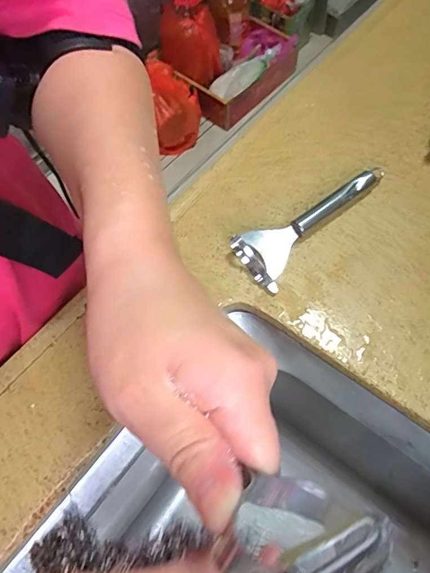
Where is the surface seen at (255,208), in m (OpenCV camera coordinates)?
(0.040, -0.076, 0.410)

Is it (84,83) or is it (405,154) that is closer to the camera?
(84,83)

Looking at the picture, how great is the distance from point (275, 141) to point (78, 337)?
28.2cm

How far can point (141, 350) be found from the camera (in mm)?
144

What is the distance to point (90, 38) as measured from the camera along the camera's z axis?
23.0 centimetres

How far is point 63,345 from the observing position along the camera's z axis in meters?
0.35

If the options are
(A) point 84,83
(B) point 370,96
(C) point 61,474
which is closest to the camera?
(A) point 84,83

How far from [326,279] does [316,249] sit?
0.03 metres

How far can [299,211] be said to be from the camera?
404 millimetres

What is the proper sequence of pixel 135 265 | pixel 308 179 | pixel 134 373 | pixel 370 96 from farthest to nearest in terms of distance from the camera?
pixel 370 96 → pixel 308 179 → pixel 135 265 → pixel 134 373

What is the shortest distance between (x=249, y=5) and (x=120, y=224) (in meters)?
1.66

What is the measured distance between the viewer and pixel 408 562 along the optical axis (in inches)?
16.97

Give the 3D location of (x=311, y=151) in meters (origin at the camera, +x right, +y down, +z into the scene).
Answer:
(0.104, -0.144, 0.444)

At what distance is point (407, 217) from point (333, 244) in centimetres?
8.4

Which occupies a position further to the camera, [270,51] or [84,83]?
[270,51]

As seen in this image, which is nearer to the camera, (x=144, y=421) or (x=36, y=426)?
(x=144, y=421)

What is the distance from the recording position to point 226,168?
17.12 inches

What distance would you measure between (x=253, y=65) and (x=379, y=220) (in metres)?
1.22

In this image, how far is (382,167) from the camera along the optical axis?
0.42 m

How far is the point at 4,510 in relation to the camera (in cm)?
30.1

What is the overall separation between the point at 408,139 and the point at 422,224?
0.11m

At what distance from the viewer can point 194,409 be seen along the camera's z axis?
14.0 centimetres

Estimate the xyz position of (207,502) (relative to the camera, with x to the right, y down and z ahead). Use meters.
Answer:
(-0.002, 0.062, 0.122)
